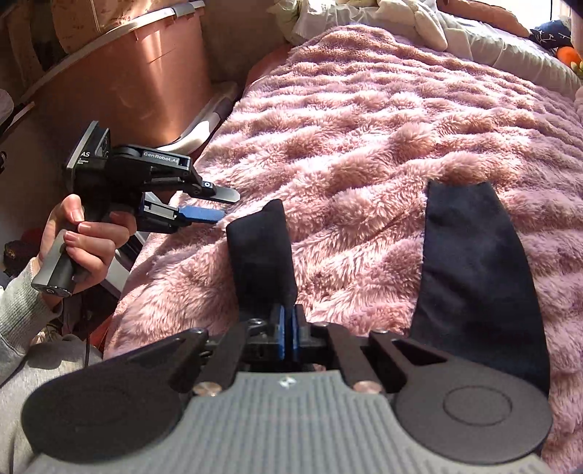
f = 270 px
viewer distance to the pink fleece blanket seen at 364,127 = 38 centimeters
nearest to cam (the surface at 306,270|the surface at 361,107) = the surface at 306,270
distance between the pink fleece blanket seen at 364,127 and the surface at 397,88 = 17 centimeters
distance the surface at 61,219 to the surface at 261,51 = 87 centimeters
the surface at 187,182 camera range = 26 centimeters
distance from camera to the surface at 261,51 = 78 centimeters
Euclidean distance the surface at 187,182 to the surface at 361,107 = 32 centimeters
